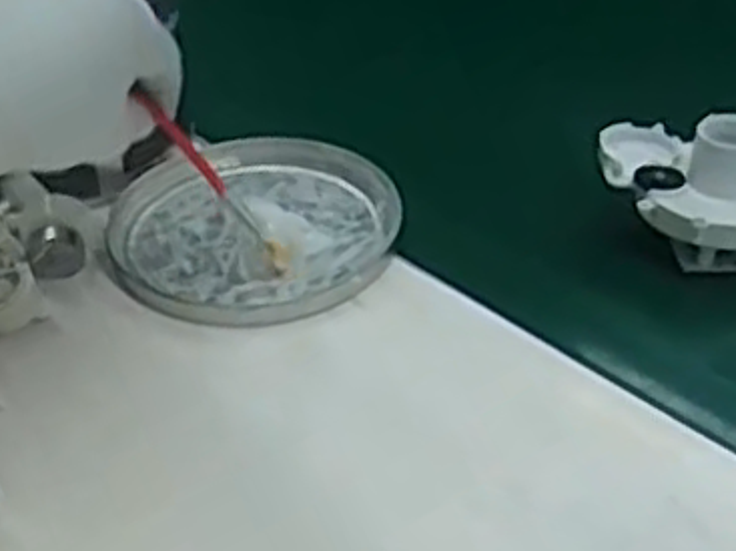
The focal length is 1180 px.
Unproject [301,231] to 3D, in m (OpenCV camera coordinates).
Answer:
(-0.030, -0.020, 0.529)

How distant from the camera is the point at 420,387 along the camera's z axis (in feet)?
1.49

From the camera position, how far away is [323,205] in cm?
55.6

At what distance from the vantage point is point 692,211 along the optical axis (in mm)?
494

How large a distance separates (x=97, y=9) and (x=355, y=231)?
0.17m

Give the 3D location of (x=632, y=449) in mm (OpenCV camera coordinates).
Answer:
(92, 61, 426)

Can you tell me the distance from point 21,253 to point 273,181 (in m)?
0.13

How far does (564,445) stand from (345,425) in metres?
0.08

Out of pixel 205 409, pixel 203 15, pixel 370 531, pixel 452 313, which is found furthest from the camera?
pixel 203 15

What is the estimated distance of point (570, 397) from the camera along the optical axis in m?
0.45

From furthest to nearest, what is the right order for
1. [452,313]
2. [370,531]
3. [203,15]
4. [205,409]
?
[203,15] > [452,313] > [205,409] > [370,531]

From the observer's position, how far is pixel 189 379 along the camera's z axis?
45.5 centimetres

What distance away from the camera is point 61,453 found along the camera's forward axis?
424mm

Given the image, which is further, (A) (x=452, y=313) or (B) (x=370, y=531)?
(A) (x=452, y=313)

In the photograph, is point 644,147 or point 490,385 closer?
point 490,385

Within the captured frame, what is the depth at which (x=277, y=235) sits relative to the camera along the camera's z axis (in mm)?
512

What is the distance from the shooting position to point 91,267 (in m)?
0.52

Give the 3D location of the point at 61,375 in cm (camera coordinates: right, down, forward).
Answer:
(-12.2, 4.0, 46.0)

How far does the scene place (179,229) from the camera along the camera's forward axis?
21.33 inches

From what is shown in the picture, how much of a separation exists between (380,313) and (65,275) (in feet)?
0.46

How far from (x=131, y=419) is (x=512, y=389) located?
5.65 inches

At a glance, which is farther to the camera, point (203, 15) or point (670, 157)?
point (203, 15)

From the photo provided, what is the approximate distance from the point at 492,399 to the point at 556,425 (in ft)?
0.09
